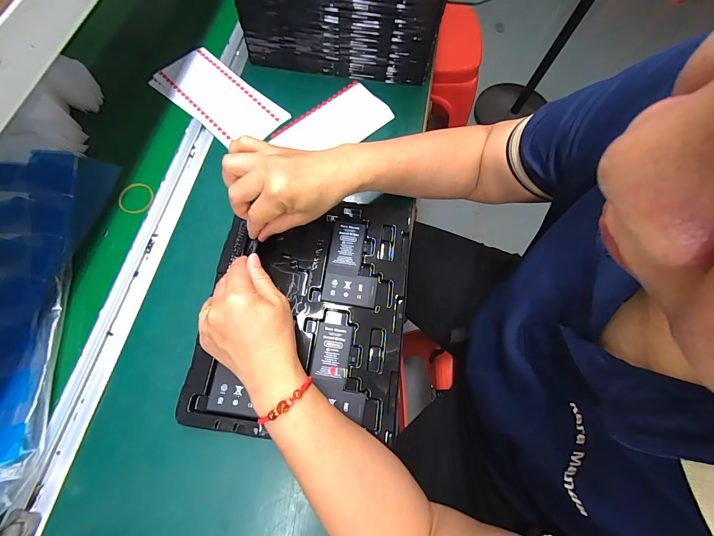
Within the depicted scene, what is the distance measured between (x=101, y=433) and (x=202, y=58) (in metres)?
0.538

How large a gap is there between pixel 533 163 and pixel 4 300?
581 mm

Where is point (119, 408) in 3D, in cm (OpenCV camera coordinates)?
(-25.3, 14.9, 33.8)

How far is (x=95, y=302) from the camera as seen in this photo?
371 mm

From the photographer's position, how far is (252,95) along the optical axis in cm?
48.4

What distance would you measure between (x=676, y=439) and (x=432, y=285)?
40.1 centimetres

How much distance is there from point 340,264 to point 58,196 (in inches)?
14.01

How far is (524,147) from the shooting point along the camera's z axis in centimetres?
33.4

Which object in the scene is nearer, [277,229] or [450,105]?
[277,229]

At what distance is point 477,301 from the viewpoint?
0.519 m

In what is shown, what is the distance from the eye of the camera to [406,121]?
48.7cm

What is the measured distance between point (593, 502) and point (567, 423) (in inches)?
1.95

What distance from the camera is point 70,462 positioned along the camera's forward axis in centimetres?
31.9

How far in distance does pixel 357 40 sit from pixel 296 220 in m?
0.305

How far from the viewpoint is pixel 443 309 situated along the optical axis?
0.536 m

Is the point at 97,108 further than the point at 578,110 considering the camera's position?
Yes

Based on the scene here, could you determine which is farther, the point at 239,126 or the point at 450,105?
the point at 450,105

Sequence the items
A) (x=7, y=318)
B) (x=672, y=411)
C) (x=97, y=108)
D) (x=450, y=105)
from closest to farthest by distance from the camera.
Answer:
1. (x=672, y=411)
2. (x=7, y=318)
3. (x=97, y=108)
4. (x=450, y=105)

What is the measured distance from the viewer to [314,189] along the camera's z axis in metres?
0.306

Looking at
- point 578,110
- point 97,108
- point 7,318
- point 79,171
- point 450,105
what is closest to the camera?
point 578,110

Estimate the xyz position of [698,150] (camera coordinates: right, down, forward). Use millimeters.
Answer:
(66, -23, 63)

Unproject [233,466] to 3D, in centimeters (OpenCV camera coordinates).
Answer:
(-12.2, 19.6, 31.5)

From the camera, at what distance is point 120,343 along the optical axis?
0.357 meters
